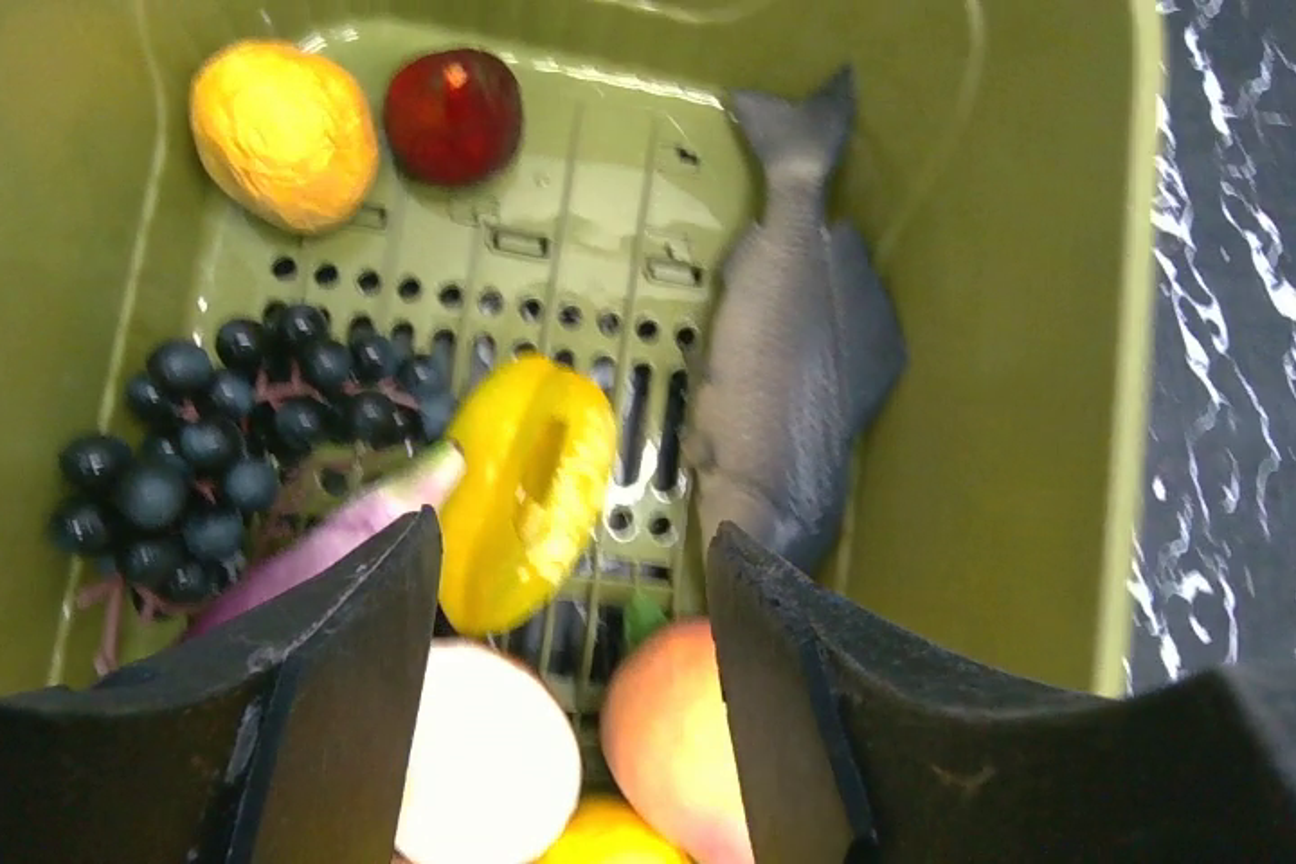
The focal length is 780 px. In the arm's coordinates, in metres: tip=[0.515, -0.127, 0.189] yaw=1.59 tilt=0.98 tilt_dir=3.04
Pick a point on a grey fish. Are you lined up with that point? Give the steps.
Grey fish: at (803, 364)
Going straight down, the gripper lands at: (523, 528)
Offset right in the image ≈ 0.098 m
Offset up in the image ≈ 0.056 m
Image right, in the arm's axes = (cos(yaw), sin(yaw)) = (cos(1.59), sin(1.59)) = (-0.019, 1.000)
Image up, in the arm's axes = (-sin(yaw), cos(yaw)) = (-1.000, -0.019)
Move = offset right × image right + offset up × image up = 0.098 × (-0.019, 1.000) + 0.056 × (-1.000, -0.019) = (-0.058, 0.097) m
Goal = tip + move = (0.515, -0.127) + (-0.058, 0.097) = (0.457, -0.030) m
Length of the move = √((-0.058)² + 0.097²) = 0.113 m
Lined up (within 0.02 m)? 0.113 ≥ 0.02, so no
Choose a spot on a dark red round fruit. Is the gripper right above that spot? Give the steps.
Dark red round fruit: at (452, 108)
Going straight down, the gripper lands at: (523, 528)
Offset right in the image ≈ -0.024 m
Offset up in the image ≈ 0.137 m
Image right, in the arm's axes = (cos(yaw), sin(yaw)) = (cos(1.59), sin(1.59)) = (-0.019, 1.000)
Image up, in the arm's axes = (-sin(yaw), cos(yaw)) = (-1.000, -0.019)
Move = offset right × image right + offset up × image up = -0.024 × (-0.019, 1.000) + 0.137 × (-1.000, -0.019) = (-0.137, -0.027) m
Goal = tip + move = (0.515, -0.127) + (-0.137, -0.027) = (0.378, -0.154) m
Length of the move = √((-0.137)² + (-0.027)²) = 0.140 m
Lined up (within 0.02 m)? 0.140 ≥ 0.02, so no
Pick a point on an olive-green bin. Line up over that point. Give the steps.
Olive-green bin: at (45, 243)
Going straight down, the gripper lands at: (523, 528)
Offset right in the image ≈ -0.130 m
Offset up in the image ≈ 0.076 m
Image right, in the arm's axes = (cos(yaw), sin(yaw)) = (cos(1.59), sin(1.59)) = (-0.019, 1.000)
Image up, in the arm's axes = (-sin(yaw), cos(yaw)) = (-1.000, -0.019)
Move = offset right × image right + offset up × image up = -0.130 × (-0.019, 1.000) + 0.076 × (-1.000, -0.019) = (-0.074, -0.131) m
Goal = tip + move = (0.515, -0.127) + (-0.074, -0.131) = (0.441, -0.258) m
Length of the move = √((-0.074)² + (-0.131)²) = 0.150 m
Lined up to begin with (within 0.02 m)? 0.150 ≥ 0.02, so no
